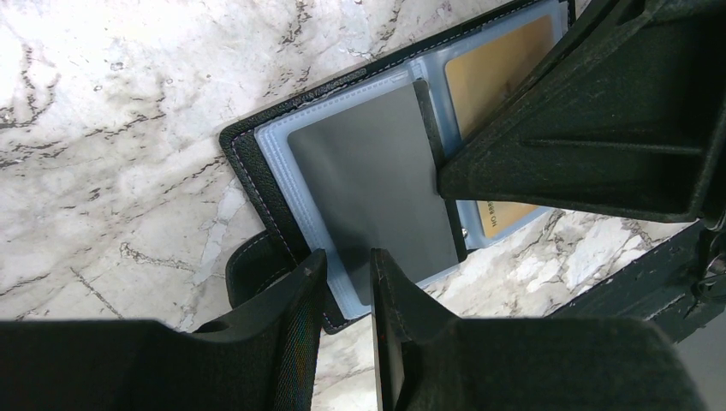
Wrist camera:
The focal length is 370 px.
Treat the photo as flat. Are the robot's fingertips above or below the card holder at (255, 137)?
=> below
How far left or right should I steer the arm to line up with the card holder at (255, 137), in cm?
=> 3.1 centimetres left
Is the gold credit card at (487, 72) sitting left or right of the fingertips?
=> right
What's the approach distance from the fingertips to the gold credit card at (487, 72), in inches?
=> 2.2 inches
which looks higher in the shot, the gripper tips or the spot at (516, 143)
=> the spot at (516, 143)
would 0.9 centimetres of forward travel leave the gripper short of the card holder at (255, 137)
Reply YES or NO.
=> YES
